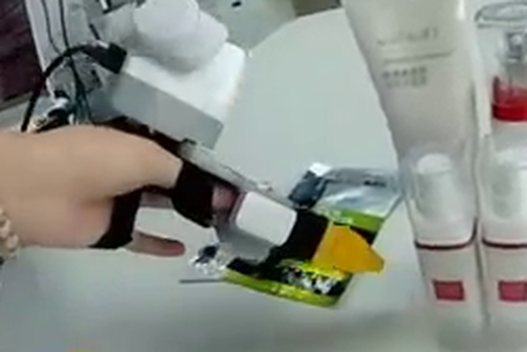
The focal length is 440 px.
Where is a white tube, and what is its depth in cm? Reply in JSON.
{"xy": [410, 26], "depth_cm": 19.9}
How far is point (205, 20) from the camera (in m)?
0.22
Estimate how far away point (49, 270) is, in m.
0.44
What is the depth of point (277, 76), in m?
0.79
